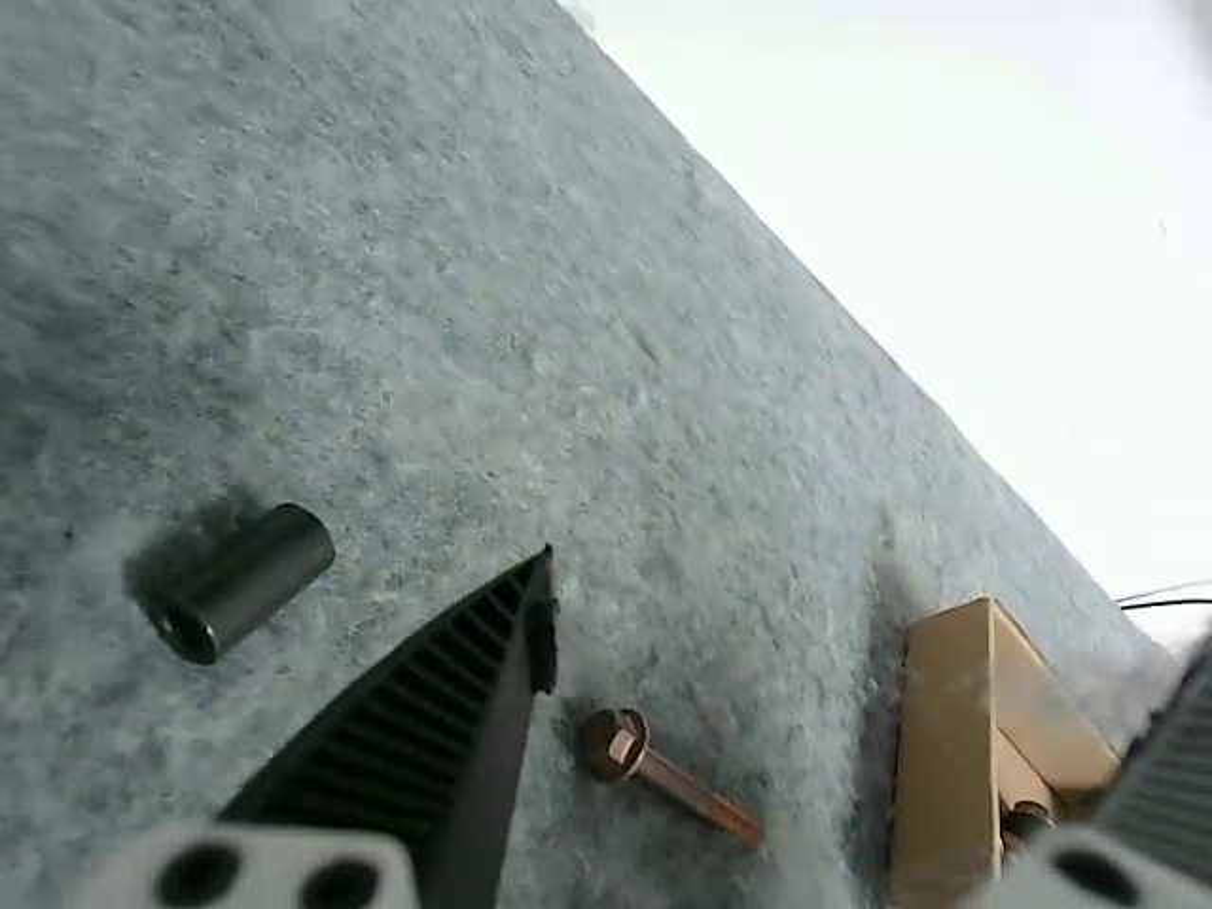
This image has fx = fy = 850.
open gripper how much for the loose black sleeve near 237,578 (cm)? 1.8 cm.
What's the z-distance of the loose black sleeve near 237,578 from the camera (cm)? 16.5 cm.
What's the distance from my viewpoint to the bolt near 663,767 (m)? 0.231 m.
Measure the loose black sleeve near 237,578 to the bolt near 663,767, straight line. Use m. 0.124 m.
